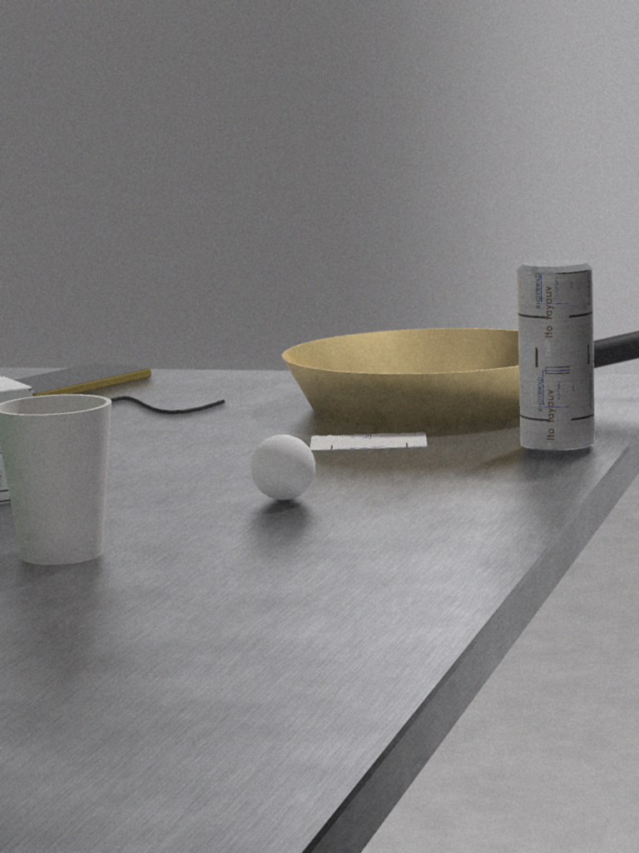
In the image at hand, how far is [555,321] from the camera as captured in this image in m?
1.49

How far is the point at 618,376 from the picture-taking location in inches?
71.94

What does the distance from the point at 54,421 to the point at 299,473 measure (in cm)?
21.0

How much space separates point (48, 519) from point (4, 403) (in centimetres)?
7.8

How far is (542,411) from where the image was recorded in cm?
150.5

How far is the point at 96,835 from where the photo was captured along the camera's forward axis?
2.717 ft

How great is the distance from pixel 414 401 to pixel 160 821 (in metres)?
0.81

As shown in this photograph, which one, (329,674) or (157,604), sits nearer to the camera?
(329,674)

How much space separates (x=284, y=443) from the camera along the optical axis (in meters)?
1.39

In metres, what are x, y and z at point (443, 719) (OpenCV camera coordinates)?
(0.058, 0.138, 1.005)

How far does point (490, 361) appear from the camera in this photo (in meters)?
1.81

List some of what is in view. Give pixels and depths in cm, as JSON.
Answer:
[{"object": "cup", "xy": [56, 474], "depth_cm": 123.8}, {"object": "ball", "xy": [283, 467], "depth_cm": 137.9}]

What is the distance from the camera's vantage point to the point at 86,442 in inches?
48.85

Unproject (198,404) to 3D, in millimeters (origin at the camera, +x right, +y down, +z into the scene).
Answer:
(-101, -18, 1774)

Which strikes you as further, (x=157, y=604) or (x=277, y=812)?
(x=157, y=604)

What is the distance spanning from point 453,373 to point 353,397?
85 mm

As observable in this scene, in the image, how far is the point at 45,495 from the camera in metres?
1.24
